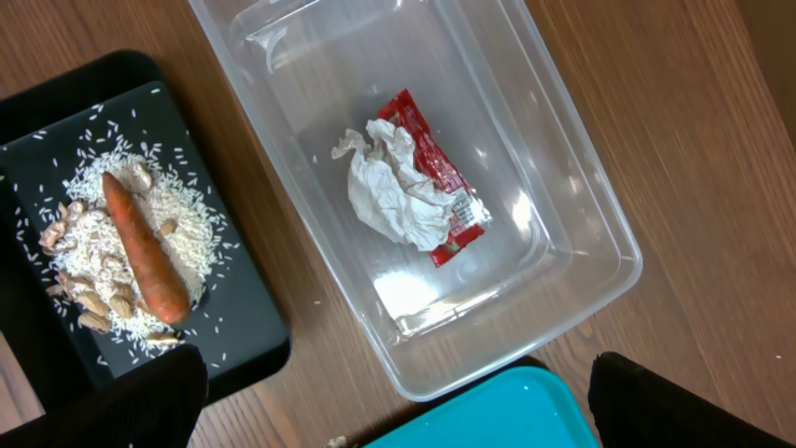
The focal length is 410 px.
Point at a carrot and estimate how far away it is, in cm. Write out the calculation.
Pixel: (162, 285)
Opposite edges: (104, 173), (178, 321)
Size in pixels = √((178 - 104)² + (321 - 173)²) = 165 px
Actual size ≈ 13.1 cm
Depth = focal length × actual size / size in pixels = 410 × 13.1 / 165 = 32.6 cm
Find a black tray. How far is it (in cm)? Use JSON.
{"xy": [117, 82], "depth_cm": 32.1}
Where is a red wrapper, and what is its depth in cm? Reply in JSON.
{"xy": [470, 218], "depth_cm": 30.8}
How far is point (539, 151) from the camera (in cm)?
34.4
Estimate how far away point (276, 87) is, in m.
0.34
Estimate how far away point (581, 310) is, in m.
0.27
